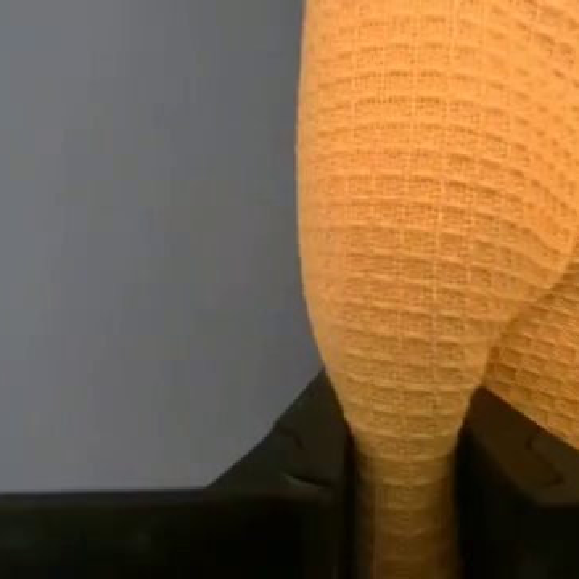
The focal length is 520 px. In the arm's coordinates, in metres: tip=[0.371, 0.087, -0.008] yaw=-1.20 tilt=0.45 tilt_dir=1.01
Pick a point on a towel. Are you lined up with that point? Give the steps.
Towel: at (412, 422)
Where the gripper would land: (396, 380)
Offset right in the image: about 0.009 m
Offset up in the image: about 0.000 m
Image right, in the arm's axes = (cos(yaw), sin(yaw)) = (cos(-1.20), sin(-1.20)) = (0.362, -0.932)
Image up, in the arm's axes = (-sin(yaw), cos(yaw)) = (0.932, 0.362)
Move = offset right * image right + offset up * image up = 0.009 * (0.362, -0.932) + 0.000 * (0.932, 0.362) = (0.003, -0.008) m
Target = tip + move = (0.371, 0.087) + (0.003, -0.008) = (0.374, 0.079) m
Length of the move = sqrt(0.003^2 + (-0.008)^2) = 0.009 m
Lined up (within 0.02 m)? 0.009 < 0.02, so yes
